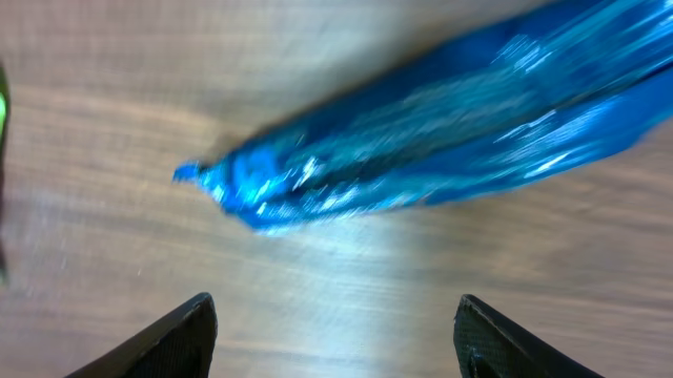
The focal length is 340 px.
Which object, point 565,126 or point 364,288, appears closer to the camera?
point 565,126

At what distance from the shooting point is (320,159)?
6.37 inches

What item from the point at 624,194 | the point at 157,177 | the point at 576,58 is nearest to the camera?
the point at 576,58

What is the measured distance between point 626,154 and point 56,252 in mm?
332

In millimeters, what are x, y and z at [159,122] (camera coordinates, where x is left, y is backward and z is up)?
(87, -171, 33)

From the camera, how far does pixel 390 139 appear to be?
0.15 metres

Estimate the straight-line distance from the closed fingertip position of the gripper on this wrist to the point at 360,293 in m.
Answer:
0.11

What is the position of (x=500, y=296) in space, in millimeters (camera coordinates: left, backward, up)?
(-93, -188, -61)

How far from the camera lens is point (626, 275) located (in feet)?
0.56

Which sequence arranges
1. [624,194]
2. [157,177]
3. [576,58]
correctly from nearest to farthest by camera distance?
1. [576,58]
2. [624,194]
3. [157,177]

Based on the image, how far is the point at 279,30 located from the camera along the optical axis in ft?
0.46

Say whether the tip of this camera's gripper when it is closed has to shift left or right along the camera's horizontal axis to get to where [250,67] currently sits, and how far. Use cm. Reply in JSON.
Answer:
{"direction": "left", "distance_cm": 3.6}

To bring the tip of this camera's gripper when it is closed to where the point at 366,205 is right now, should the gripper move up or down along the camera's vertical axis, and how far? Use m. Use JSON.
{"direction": "up", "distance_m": 0.026}

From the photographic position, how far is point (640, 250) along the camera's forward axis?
0.530ft

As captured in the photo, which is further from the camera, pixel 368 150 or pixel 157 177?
pixel 157 177

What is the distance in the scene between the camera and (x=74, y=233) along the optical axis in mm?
220

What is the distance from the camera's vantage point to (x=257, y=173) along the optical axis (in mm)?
170

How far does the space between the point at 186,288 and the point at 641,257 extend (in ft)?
0.85

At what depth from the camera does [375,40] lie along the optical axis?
0.449 feet

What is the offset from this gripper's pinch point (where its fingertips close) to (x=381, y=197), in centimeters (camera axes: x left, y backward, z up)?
(-2.4, -7.2, 3.0)

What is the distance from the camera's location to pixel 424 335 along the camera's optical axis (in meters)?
0.21

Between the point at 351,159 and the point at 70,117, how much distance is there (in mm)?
150

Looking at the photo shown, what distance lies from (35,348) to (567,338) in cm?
41.6

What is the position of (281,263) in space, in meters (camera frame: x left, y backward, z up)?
(0.031, -0.203, -0.045)

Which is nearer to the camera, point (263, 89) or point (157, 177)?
point (263, 89)

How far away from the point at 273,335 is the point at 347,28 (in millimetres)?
200

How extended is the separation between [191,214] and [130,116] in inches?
2.41
